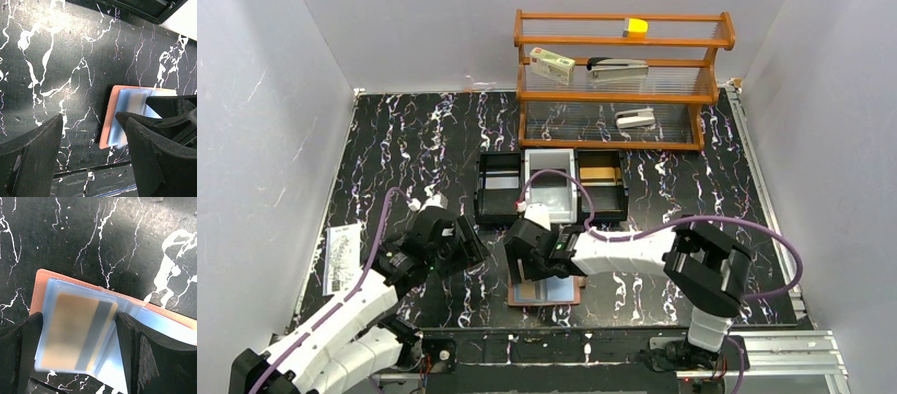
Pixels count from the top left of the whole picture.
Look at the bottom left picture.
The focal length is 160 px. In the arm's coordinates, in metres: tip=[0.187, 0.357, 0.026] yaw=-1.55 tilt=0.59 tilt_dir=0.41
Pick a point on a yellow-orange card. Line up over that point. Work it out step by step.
Yellow-orange card: at (75, 336)
Spot straight below the gripper: (79, 315)
Error right in the image ~ -0.003 m
Error up in the image ~ -0.023 m
Image right, in the arm's axes = (cos(yaw), sin(yaw)) = (cos(-1.55), sin(-1.55)) = (0.021, -1.000)
Image up, in the arm's axes = (-sin(yaw), cos(yaw)) = (1.000, 0.021)
Move = error right * image right + error up * image up = -0.003 * (0.021, -1.000) + (-0.023) * (1.000, 0.021) = (-0.023, 0.003) m
Target = tip + move = (0.187, 0.357) + (-0.023, 0.003) = (0.164, 0.360) m
Distance to move = sqrt((-0.023)**2 + 0.003**2) = 0.023 m
Lined up before moving (within 0.02 m)? 0.023 >= 0.02, so no
